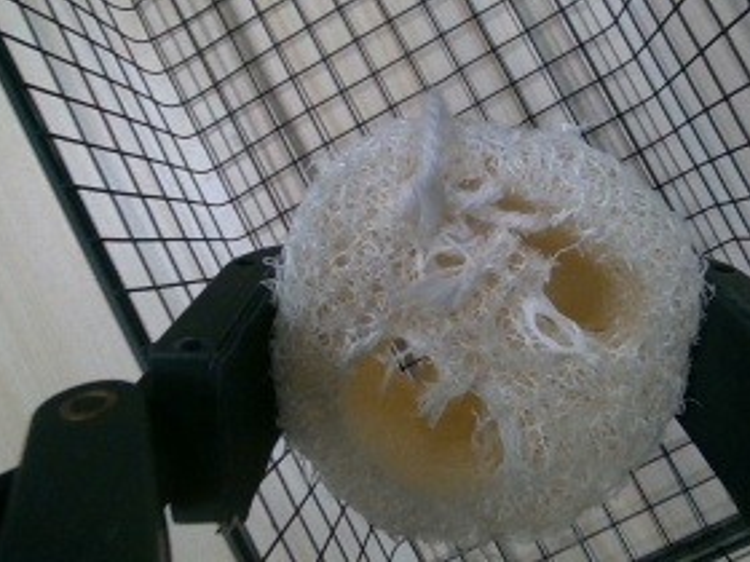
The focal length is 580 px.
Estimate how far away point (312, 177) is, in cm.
20.0
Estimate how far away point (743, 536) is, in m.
0.186
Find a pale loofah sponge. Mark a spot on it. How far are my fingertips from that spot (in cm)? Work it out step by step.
Where the fingertips would meet: pixel (462, 274), depth ~ 11.2 cm
Pale loofah sponge: pixel (491, 285), depth ~ 6.6 cm
Ahead = object depth - fingertip depth = 6.6 - 11.2 = -4.6 cm
Right of the fingertips ~ 0.0 cm
Down from the fingertips ~ -0.2 cm
Distance = sqrt(ahead**2 + right**2 + down**2) = sqrt((-4.6)**2 + 0.0**2 + (-0.2)**2) = 4.6 cm
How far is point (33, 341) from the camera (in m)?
0.211
